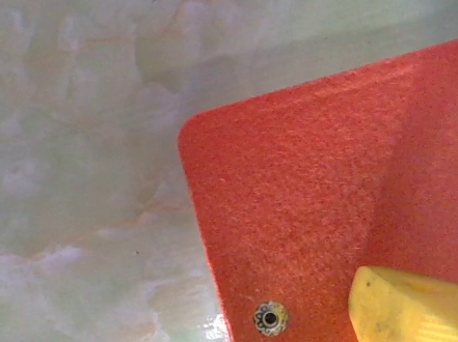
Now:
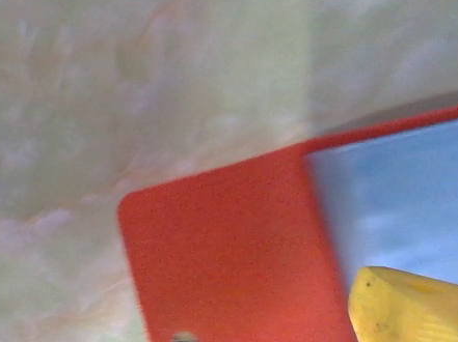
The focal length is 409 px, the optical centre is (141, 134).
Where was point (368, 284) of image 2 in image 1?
on the gripper
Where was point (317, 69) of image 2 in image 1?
hidden
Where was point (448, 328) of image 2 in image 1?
on the gripper
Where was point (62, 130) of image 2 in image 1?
[70, 147]
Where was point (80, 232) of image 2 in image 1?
[95, 274]
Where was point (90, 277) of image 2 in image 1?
[109, 328]
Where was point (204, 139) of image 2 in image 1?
hidden
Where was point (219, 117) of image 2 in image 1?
hidden
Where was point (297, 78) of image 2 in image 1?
hidden
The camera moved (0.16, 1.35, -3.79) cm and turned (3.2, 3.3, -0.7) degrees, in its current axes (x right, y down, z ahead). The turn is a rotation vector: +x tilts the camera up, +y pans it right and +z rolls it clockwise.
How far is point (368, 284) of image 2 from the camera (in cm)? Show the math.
In image 1: it moves with the camera, so can't triangulate
Depth by eye ≈ 8.7 cm
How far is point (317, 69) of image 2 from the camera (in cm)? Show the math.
In image 1: hidden, so can't triangulate
Depth by eye ≈ 15.1 cm
